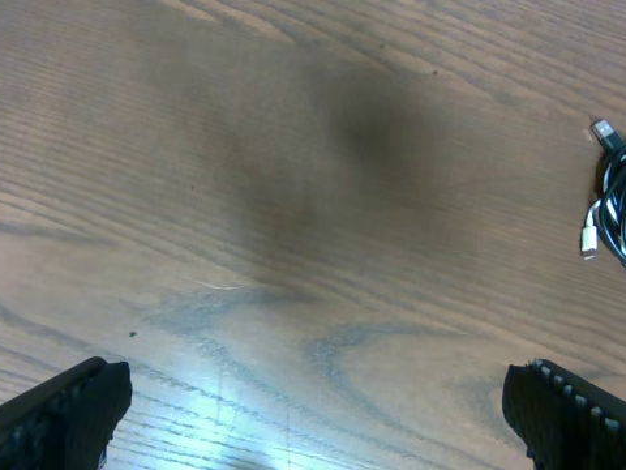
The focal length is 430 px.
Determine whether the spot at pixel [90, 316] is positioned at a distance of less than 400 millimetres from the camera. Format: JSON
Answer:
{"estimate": true}
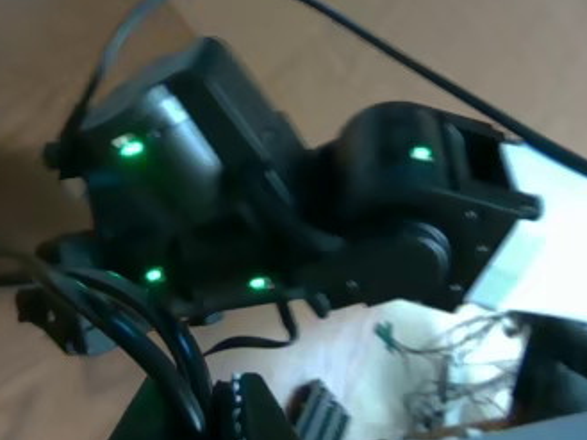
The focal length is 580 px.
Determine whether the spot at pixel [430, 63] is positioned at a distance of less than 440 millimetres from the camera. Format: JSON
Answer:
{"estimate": false}
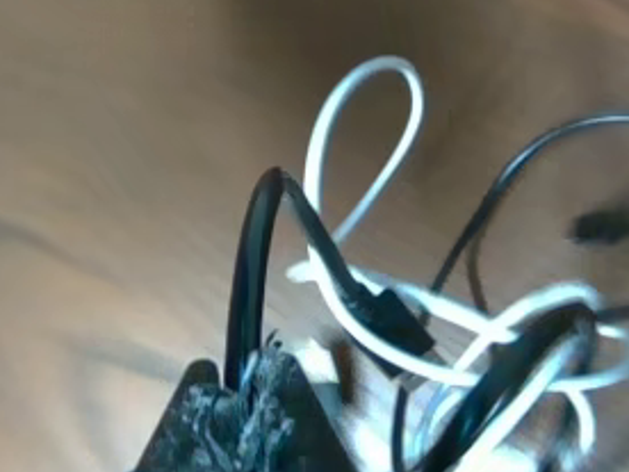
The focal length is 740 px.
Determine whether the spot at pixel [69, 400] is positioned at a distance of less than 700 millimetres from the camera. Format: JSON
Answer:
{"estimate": true}
